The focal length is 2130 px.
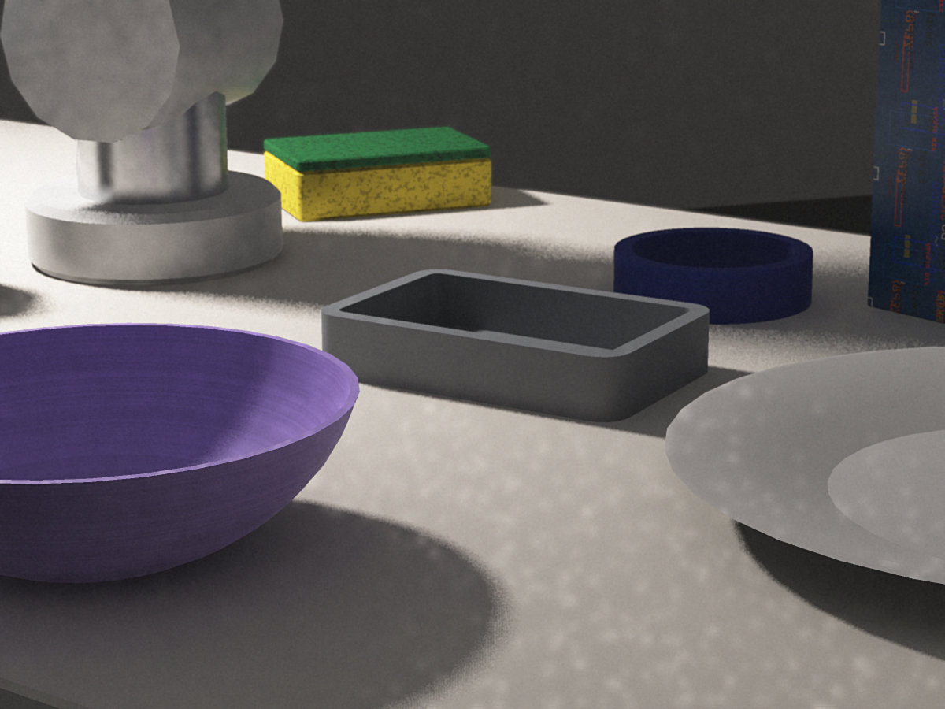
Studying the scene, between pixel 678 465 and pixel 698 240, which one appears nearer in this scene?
pixel 678 465

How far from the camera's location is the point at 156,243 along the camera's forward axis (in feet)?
3.346

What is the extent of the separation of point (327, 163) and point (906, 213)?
34.3 centimetres

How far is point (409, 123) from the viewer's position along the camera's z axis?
3950 mm

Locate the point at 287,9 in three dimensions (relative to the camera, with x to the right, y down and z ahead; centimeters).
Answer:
(-33.1, -61.9, 382.5)

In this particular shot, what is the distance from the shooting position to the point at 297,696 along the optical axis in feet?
1.914

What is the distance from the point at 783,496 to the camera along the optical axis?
706mm

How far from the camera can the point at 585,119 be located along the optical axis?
405.5 cm

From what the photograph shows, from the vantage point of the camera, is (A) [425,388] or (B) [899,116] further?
(B) [899,116]

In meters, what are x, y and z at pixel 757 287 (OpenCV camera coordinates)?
(0.127, -0.030, 0.952)

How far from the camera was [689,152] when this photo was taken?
4139 mm

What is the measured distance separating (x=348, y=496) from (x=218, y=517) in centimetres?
10.9

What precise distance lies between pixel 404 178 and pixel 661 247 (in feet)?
0.674

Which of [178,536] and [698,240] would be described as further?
[698,240]

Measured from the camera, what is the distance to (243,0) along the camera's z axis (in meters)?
1.050

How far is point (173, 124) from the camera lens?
1.035 meters

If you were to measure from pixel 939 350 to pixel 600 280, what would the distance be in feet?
0.760

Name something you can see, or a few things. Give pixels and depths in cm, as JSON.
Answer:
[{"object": "sponge", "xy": [379, 172], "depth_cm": 117.1}]
